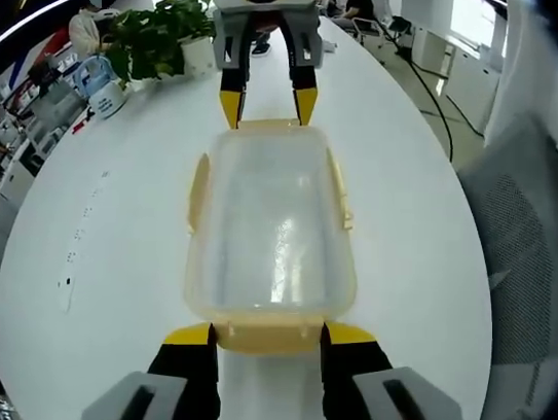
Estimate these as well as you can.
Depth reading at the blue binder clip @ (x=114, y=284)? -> There isn't a blue binder clip in this view.
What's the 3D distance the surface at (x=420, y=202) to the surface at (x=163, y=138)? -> Around 413 millimetres
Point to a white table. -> (x=120, y=275)
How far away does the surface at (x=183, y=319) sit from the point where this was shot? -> Around 178 millimetres
